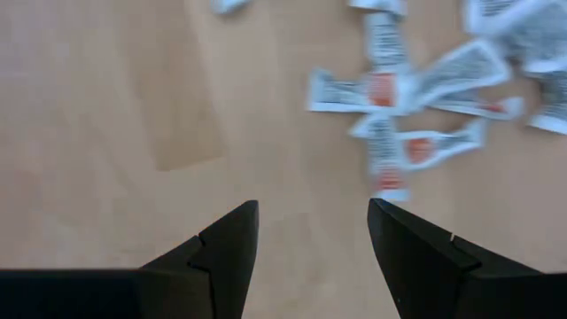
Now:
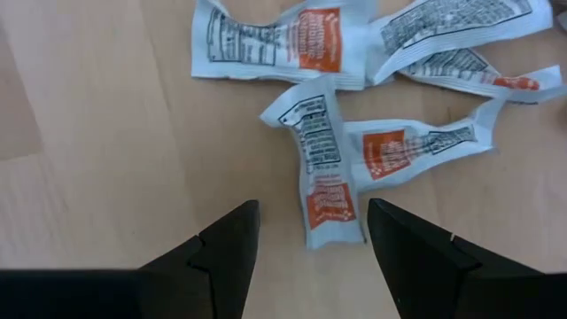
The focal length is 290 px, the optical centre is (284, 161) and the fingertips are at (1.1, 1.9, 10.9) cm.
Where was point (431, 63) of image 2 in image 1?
[444, 98]
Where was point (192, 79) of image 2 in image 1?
[309, 111]
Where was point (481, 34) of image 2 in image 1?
[472, 83]
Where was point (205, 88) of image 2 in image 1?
[316, 116]
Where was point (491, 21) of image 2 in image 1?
[477, 76]
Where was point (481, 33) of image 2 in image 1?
[471, 83]
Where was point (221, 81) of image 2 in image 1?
[325, 112]
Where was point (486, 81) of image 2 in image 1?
[477, 107]
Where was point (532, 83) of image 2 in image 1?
[503, 108]
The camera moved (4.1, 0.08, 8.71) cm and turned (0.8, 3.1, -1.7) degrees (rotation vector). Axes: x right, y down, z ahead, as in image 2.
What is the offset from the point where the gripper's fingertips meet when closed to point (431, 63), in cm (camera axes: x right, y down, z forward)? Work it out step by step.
In image 1: (444, 98)
Lens distortion: small
Corrected for the turn = (444, 98) rotated by (-0.8, -3.1, 1.7) degrees = (425, 108)
Disparity in y = 108 - 63 = 45 px
Pixels from centre = 108 - 161 = -53 px
Depth = (focal length · move down - pixels from centre · move ahead) / disparity = (290 · 0.08 - (-53) · 8.71) / 45 = (23.2 - (-461.63)) / 45 = 484.83 / 45 = 10.8 cm
Right of the camera = (x - centre x) · depth / focal length = (431 - 284) · 10.8 / 290 = 5.5 cm
Down from the camera = (y - centre y) · depth / focal length = (63 - 161) · 10.8 / 290 = -3.6 cm
From the fingertips = (right, down, depth) - fingertips = (5.5, -3.6, 10.8) - (1.1, 1.9, 10.9) = (4.4, -5.5, -0.1) cm
If I closed now, would that point be between the fingertips? no
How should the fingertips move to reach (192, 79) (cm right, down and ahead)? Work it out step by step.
In image 1: (309, 111)
Lens distortion: small
Corrected for the turn = (309, 111) rotated by (-0.8, -3.1, 1.7) degrees = (295, 116)
Disparity in x = 295 - 192 = 103 px
Pixels from centre = 295 - 284 = 11 px
Depth = (focal length · move right - pixels from centre · move ahead) / disparity = (290 · 4.1 - 11 · 8.71) / 103 = (1189 - 95.81) / 103 = 1093.19 / 103 = 10.6 cm
Right of the camera = (x - centre x) · depth / focal length = (192 - 284) · 10.6 / 290 = -3.4 cm
Down from the camera = (y - centre y) · depth / focal length = (79 - 161) · 10.6 / 290 = -3.0 cm
From the fingertips = (right, down, depth) - fingertips = (-3.4, -3.0, 10.6) - (1.1, 1.9, 10.9) = (-4.5, -4.9, -0.3) cm
If I closed now, would that point be between the fingertips? no
